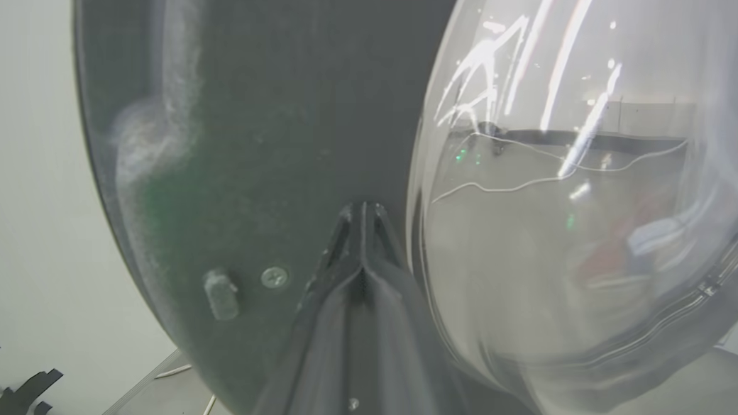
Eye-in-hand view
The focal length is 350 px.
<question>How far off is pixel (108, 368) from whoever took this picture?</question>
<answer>69.1 centimeters</answer>
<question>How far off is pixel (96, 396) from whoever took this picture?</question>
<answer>71.5 centimeters</answer>
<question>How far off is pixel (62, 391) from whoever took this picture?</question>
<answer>66.9 centimeters</answer>
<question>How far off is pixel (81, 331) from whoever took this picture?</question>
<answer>62.4 centimeters</answer>
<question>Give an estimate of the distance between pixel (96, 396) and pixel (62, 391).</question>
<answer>6.5 centimeters</answer>
